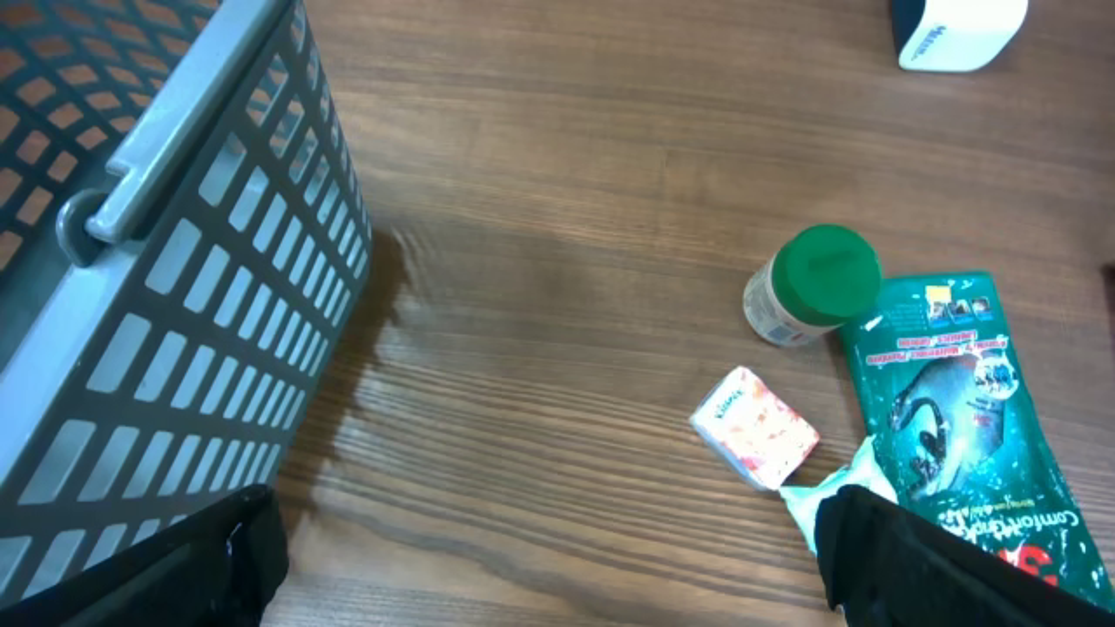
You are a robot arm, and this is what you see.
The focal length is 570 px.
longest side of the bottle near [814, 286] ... 3.9 inches.
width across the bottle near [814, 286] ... 2.6 inches.
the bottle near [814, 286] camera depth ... 14.5 inches.
